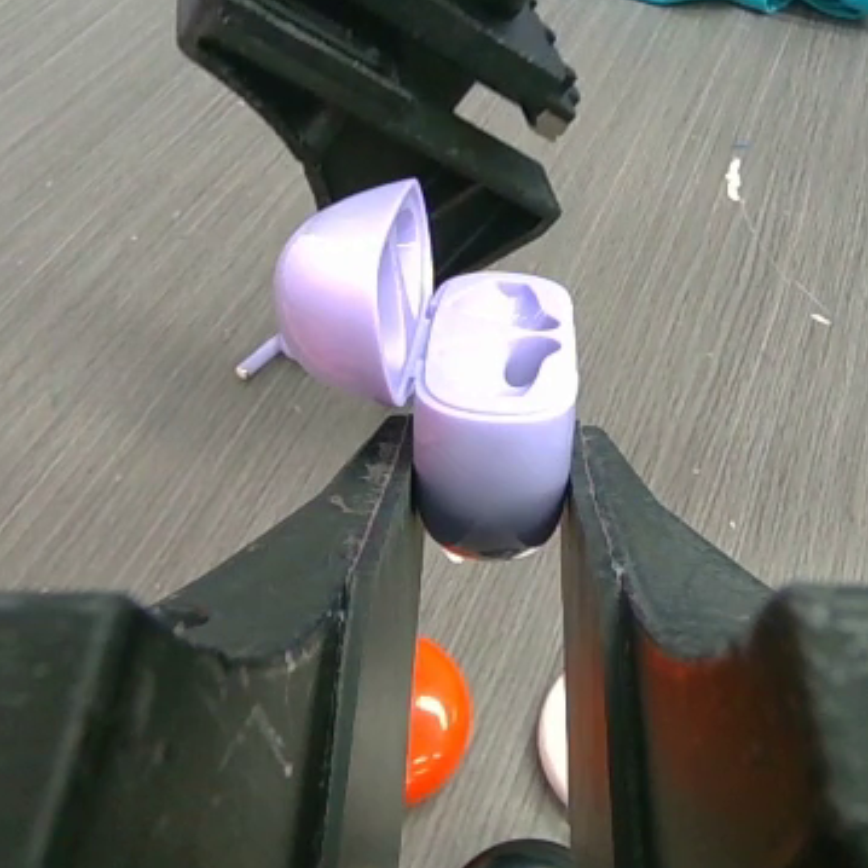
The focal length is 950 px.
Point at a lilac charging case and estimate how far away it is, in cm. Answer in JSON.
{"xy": [479, 351], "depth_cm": 12.2}
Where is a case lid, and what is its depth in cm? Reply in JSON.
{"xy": [356, 269], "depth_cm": 11.0}
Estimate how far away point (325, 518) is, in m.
0.100
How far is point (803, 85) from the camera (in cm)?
50.7
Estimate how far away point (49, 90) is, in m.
0.471
